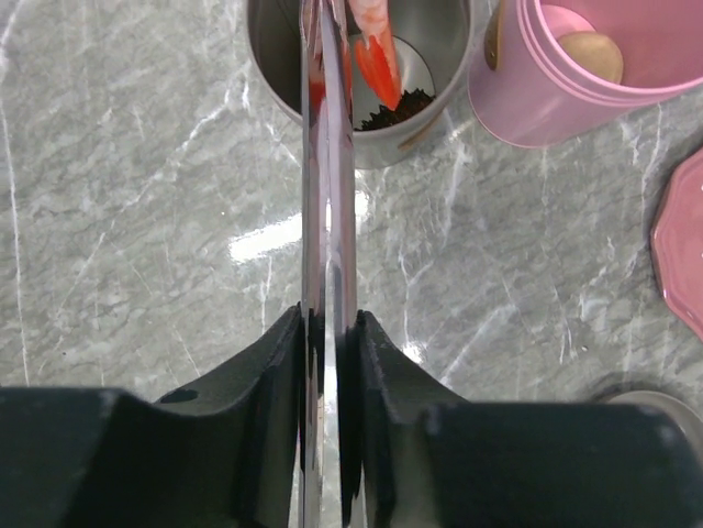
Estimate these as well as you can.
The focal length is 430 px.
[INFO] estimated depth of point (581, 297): 35.2 centimeters
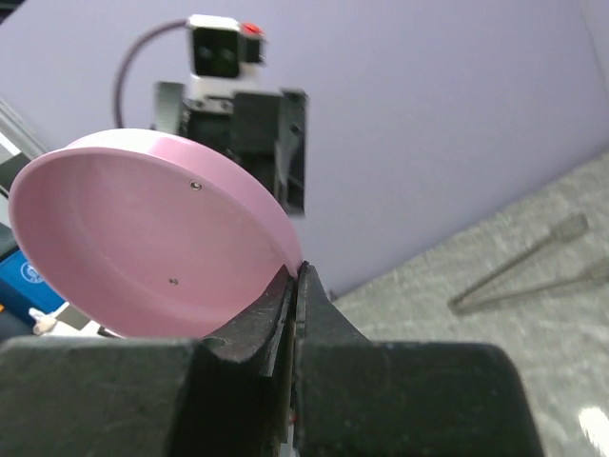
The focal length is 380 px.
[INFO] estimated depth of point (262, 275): 16.5 centimeters
